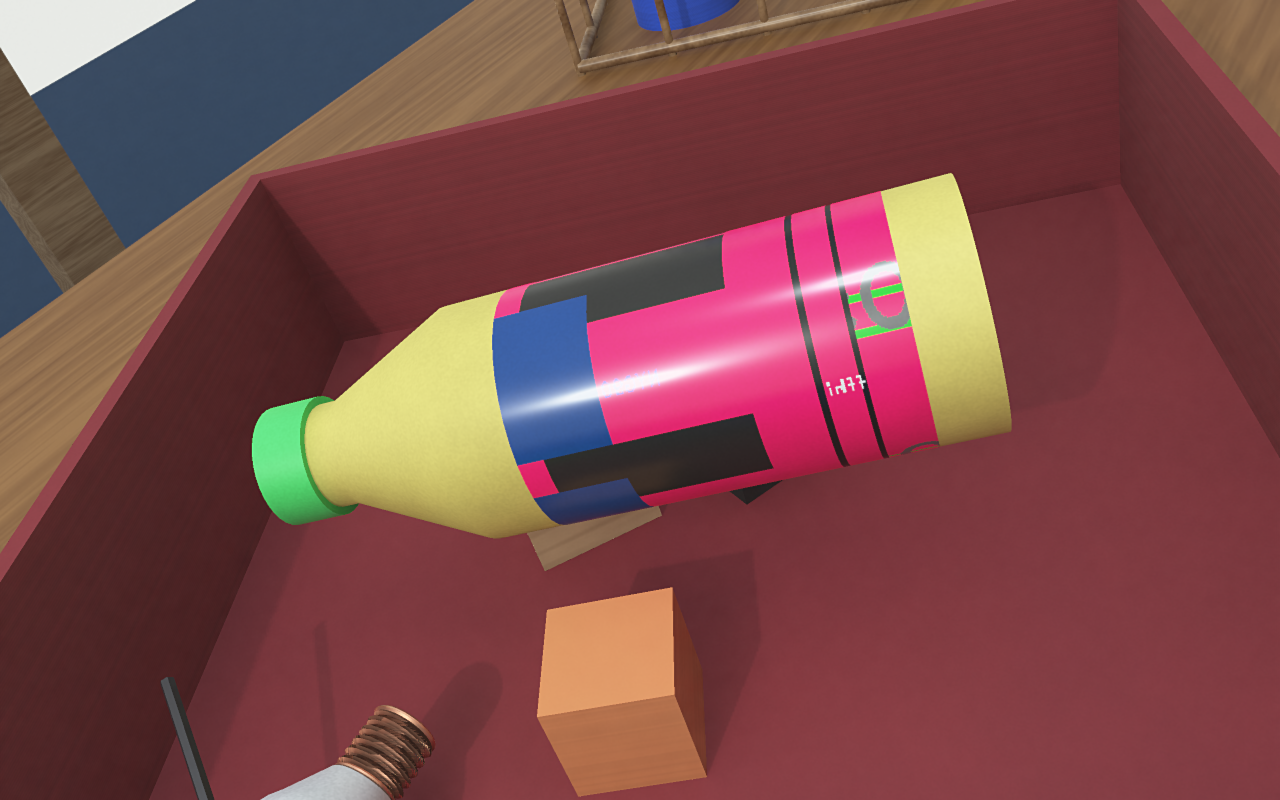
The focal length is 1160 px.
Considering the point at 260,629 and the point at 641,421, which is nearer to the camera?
the point at 641,421

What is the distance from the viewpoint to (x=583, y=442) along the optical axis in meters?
0.24

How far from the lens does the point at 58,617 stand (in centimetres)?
27.4

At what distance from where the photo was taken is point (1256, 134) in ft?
0.87

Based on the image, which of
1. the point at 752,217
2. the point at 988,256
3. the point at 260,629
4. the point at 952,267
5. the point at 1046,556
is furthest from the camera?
the point at 752,217

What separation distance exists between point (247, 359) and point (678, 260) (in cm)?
19.0

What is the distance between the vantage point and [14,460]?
452 millimetres

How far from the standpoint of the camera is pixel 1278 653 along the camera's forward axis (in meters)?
0.24

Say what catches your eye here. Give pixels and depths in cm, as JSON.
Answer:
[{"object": "bottle", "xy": [664, 376], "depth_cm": 23.7}]

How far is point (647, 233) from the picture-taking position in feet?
1.36

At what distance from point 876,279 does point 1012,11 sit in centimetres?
17.7

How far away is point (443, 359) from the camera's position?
252mm

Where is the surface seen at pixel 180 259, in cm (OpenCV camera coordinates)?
(-22.3, -6.8, 56.1)

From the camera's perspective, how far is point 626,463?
24.5 cm

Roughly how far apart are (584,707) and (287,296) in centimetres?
22.8

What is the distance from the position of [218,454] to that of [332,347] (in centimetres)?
9.5

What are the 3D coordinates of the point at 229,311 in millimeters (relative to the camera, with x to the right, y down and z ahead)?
(-132, -29, 372)

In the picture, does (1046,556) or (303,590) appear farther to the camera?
(303,590)
